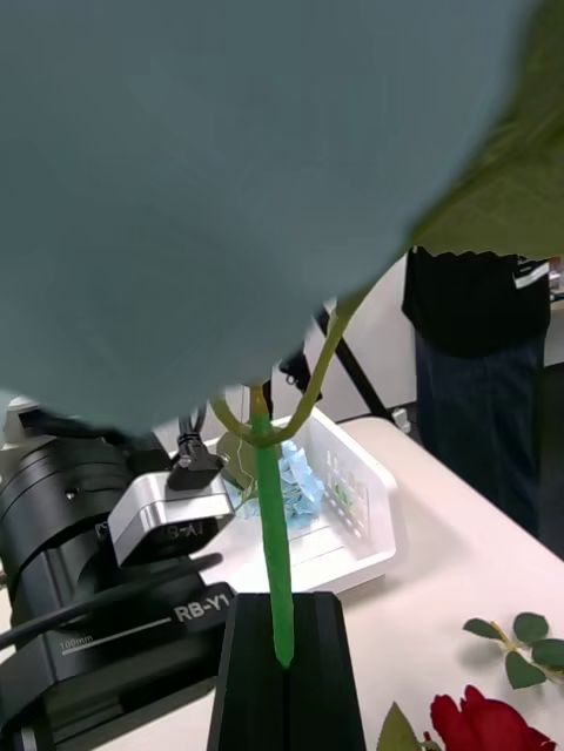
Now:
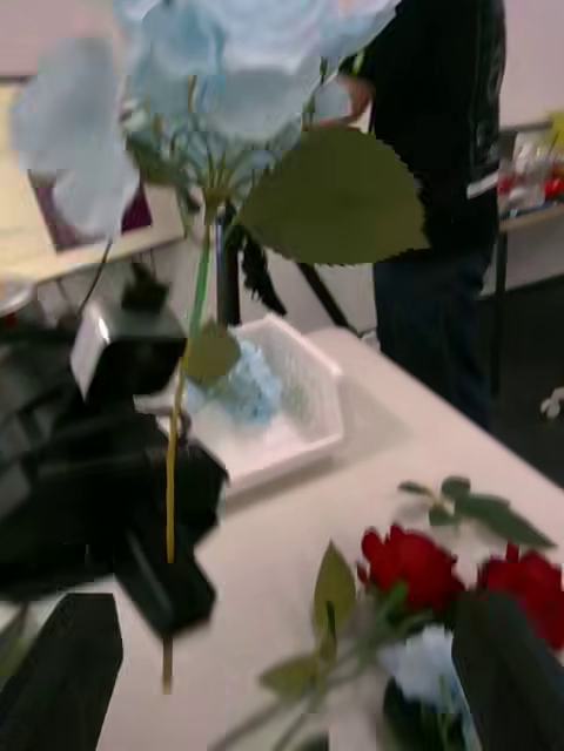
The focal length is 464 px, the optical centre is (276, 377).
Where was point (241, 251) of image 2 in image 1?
hidden
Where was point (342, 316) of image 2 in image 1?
[379, 400]
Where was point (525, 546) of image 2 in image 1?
out of view
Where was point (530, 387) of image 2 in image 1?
out of view
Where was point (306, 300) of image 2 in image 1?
[336, 377]
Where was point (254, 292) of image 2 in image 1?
[289, 376]
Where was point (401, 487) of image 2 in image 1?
[468, 626]
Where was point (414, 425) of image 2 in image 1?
[472, 539]
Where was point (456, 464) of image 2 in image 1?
[528, 594]
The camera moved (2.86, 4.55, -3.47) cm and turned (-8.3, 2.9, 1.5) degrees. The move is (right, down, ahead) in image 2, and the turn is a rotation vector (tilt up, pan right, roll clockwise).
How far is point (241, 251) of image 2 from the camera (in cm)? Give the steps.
Match in image 1: hidden, so can't triangulate
Depth ~ 107.6 cm
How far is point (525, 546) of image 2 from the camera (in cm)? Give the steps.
Match in image 1: out of view, so can't triangulate
Depth ~ 45.0 cm
